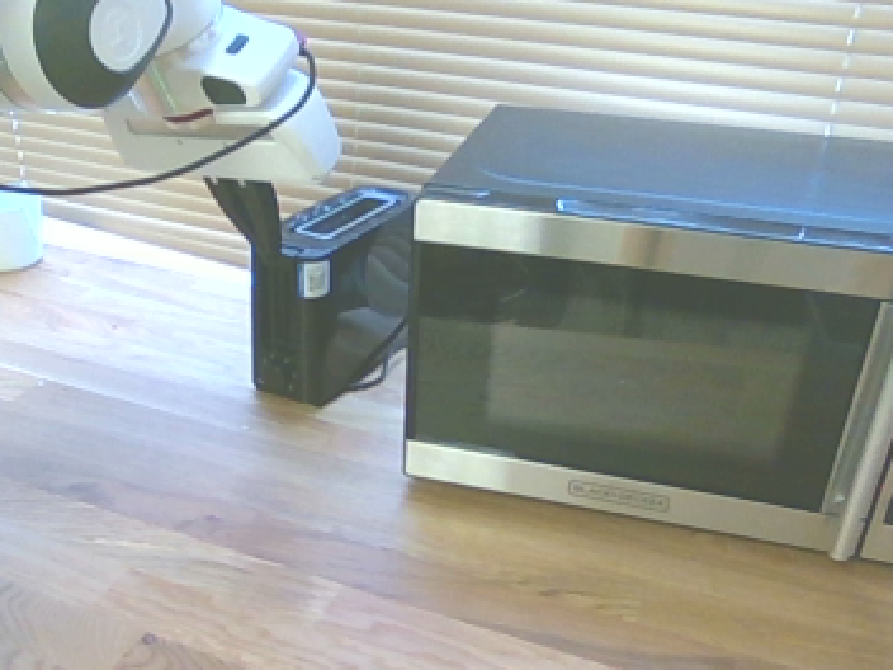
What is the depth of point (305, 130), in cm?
69.3
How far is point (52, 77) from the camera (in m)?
0.575
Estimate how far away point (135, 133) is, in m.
0.780
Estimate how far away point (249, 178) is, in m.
0.773
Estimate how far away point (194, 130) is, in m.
0.749
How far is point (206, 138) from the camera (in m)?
0.746
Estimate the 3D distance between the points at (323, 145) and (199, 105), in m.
0.090
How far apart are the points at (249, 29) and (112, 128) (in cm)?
16.0
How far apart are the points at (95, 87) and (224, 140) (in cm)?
16.0
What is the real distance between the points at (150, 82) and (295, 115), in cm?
10.0
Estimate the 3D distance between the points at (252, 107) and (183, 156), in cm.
11.1
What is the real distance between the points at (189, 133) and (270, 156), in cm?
7.0
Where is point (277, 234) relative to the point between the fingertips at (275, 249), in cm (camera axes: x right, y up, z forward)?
0.4, 0.9, -2.2
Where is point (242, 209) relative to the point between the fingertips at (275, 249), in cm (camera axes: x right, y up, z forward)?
-2.3, 2.5, -4.5
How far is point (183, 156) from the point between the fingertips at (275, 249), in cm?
11.8
